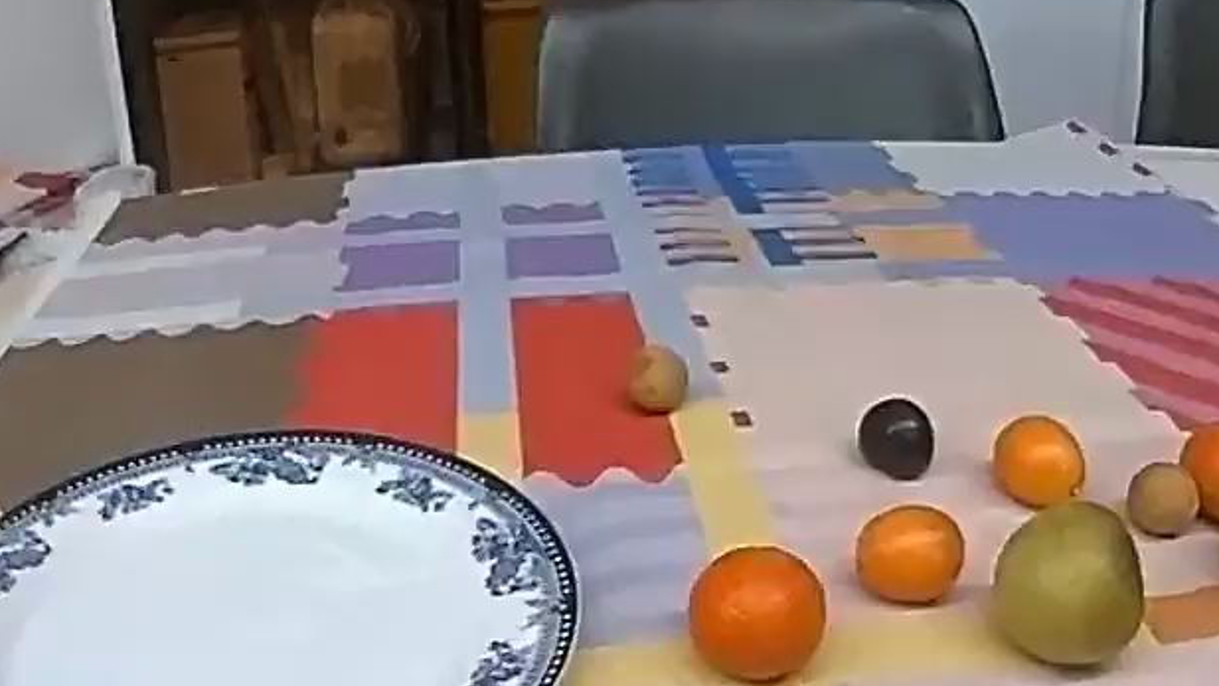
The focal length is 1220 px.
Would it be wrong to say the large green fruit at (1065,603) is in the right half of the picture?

no

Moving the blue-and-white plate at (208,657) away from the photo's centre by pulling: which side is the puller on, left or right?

left

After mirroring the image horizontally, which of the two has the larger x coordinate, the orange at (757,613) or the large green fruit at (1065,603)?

the orange

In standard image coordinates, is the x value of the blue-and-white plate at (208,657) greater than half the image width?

no

